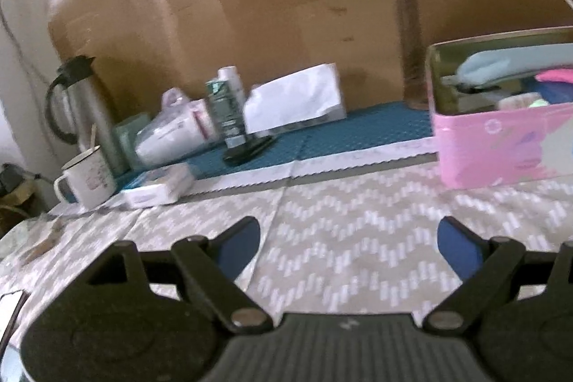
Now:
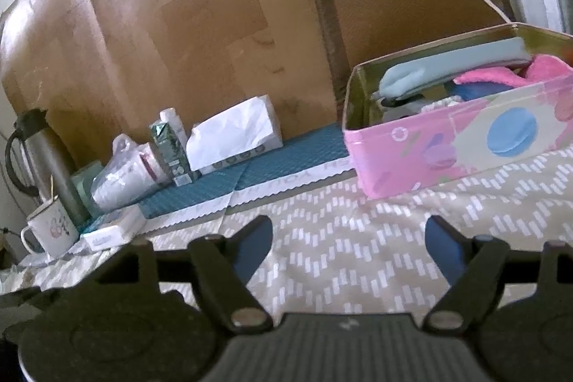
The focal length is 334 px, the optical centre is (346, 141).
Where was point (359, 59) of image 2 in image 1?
[433, 39]
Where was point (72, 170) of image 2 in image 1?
[116, 120]
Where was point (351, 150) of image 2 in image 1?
[439, 136]
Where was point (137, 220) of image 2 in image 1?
[184, 179]
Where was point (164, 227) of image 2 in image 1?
[214, 191]
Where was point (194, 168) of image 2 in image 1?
[250, 130]
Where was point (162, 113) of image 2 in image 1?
[222, 71]
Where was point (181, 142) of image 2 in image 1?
[239, 102]
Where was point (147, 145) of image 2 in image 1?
[200, 102]
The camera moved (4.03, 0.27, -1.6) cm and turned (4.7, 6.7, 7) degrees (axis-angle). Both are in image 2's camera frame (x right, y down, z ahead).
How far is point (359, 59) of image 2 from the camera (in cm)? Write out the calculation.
In image 1: (433, 39)
Lens distortion: too large to triangulate
Depth ≈ 56.3 cm
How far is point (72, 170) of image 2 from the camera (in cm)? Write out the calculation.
In image 1: (116, 120)
Lens distortion: too large to triangulate
Depth ≈ 50.8 cm
